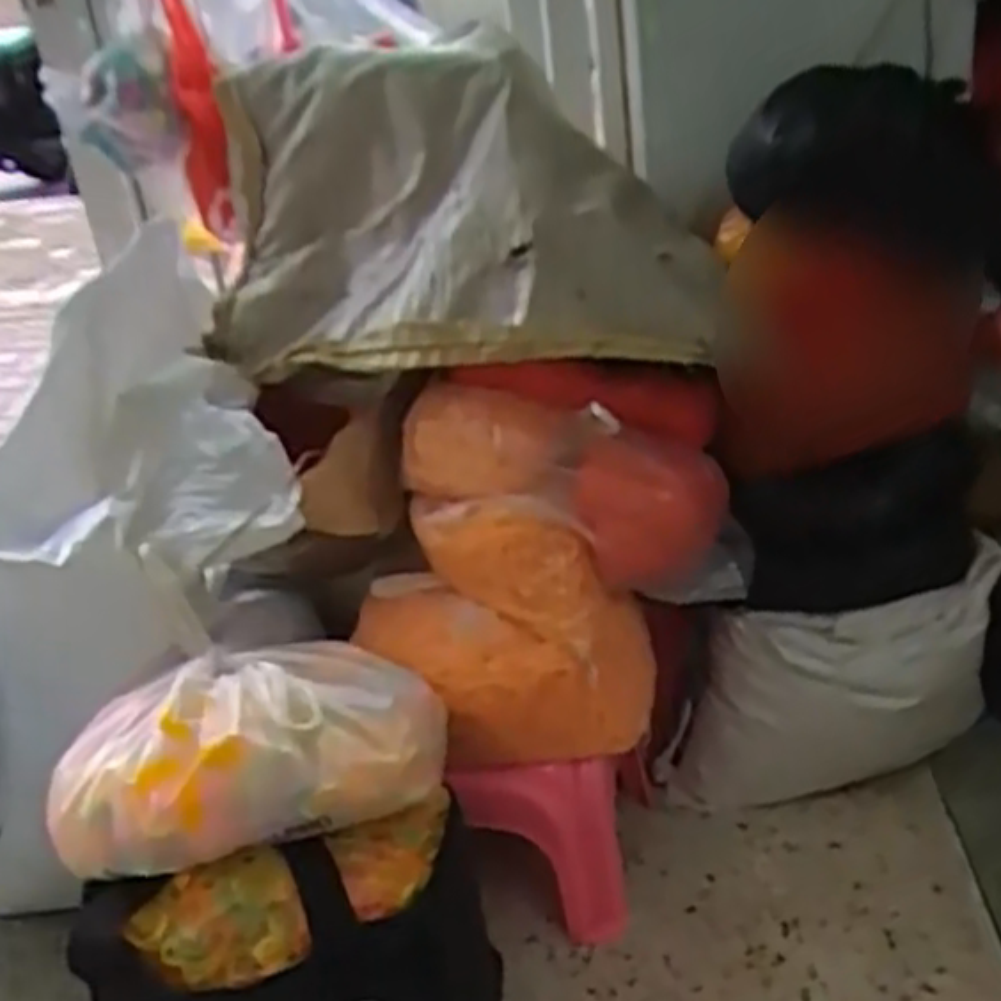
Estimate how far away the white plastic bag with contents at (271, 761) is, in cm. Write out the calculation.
Endpoints: (45, 808), (442, 701)
True size ≈ 41.3 cm
Apparent size = √((442 − 45)² + (808 − 701)²) = 411 px
Focal length ≈ 1180 px
Distance from the camera = focal length × true size ÷ apparent size = 1180 × 41.3 ÷ 411 = 118.6 cm
